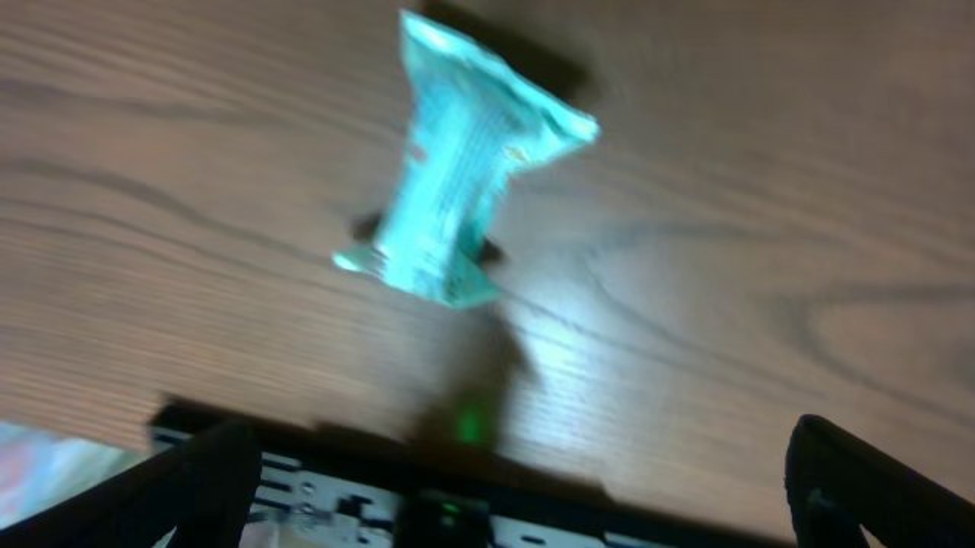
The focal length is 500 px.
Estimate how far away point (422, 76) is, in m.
0.193
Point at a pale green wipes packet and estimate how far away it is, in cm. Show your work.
Position in the image: (492, 128)
Edges: (415, 294), (504, 62)
Span in pixels = √((504 − 415)² + (294 − 62)²) = 248 px
Actual span ≈ 10.2 cm
Depth = focal length × actual span ÷ span in pixels = 500 × 10.2 ÷ 248 = 20.6 cm
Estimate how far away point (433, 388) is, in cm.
29.8
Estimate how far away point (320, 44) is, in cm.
21.8
